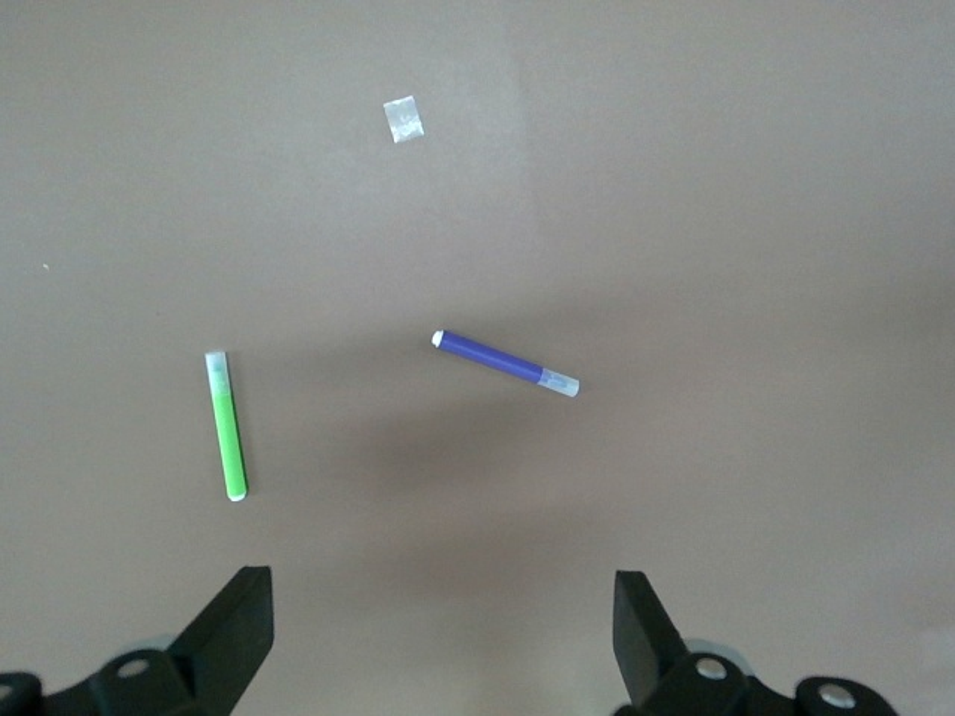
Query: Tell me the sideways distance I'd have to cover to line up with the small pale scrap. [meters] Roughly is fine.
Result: 0.05 metres left, roughly.
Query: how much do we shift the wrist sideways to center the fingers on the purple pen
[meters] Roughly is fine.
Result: About 0.03 metres right, I think.
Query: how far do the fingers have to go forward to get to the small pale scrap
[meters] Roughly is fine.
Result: Still 0.29 metres.
